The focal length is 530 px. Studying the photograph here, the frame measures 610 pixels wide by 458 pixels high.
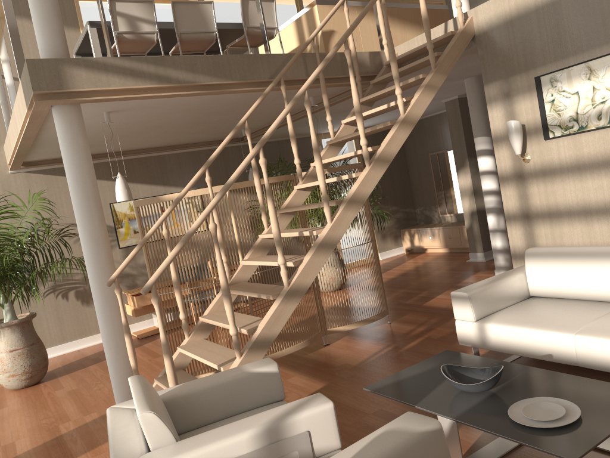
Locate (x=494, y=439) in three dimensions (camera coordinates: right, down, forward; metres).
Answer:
(0.99, 1.10, 2.77)

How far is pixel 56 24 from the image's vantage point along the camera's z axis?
384 cm

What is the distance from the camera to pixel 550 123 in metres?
4.03

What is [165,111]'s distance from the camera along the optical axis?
16.9ft

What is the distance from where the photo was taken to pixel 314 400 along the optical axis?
2248 millimetres

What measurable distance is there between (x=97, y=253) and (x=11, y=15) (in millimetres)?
1972

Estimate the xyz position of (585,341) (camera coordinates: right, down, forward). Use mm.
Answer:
(1566, 626, 2946)

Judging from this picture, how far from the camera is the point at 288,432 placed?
83.4 inches

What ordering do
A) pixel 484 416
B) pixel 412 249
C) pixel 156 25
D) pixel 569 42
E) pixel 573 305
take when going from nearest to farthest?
pixel 484 416
pixel 573 305
pixel 569 42
pixel 156 25
pixel 412 249

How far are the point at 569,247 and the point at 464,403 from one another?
1700 mm

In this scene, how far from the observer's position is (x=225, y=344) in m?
5.74

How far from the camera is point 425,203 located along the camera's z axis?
9923 millimetres

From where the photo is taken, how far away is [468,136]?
7589 millimetres

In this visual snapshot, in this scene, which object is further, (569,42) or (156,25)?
(156,25)

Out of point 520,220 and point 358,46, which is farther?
point 358,46

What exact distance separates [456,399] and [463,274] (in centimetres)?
458

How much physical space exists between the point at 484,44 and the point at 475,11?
0.29 metres

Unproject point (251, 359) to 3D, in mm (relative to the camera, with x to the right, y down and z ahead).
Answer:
(-326, 799, 3229)

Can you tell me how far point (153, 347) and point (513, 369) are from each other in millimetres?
4456

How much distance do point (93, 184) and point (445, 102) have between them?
5.44 meters

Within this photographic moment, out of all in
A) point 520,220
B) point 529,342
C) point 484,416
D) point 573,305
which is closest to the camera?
point 484,416

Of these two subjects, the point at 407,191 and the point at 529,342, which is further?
the point at 407,191

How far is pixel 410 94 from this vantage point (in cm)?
652
